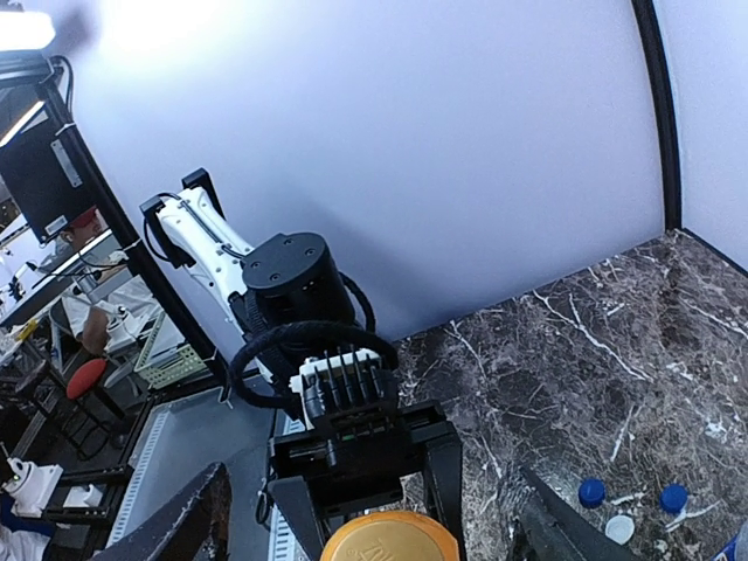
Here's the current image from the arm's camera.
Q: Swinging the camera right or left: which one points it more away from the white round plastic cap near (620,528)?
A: left
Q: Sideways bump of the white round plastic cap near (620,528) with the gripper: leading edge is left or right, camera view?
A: right
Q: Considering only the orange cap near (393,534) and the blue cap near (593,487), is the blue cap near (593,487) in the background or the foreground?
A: the background
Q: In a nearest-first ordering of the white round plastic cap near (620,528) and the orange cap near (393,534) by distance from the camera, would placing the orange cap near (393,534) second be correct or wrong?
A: wrong
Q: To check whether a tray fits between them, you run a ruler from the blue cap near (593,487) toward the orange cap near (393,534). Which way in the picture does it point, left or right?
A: left
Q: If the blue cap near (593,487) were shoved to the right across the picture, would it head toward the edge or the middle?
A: the edge
